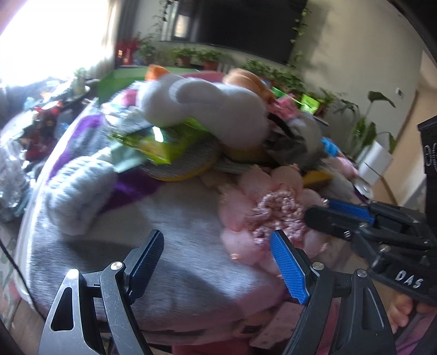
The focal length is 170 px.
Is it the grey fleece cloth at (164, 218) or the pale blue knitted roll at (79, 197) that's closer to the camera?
The pale blue knitted roll.
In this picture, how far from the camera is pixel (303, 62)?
1148 mm.
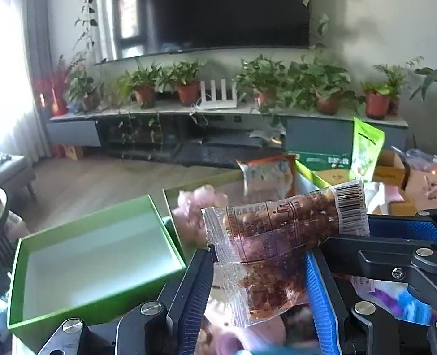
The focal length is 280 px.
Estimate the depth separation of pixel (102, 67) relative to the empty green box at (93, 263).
1455 mm.
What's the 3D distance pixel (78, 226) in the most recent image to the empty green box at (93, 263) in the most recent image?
73 mm.
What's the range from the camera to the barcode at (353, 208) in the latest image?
119 mm.
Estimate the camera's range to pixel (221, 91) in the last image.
1600 mm.
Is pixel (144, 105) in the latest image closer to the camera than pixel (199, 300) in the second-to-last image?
No.
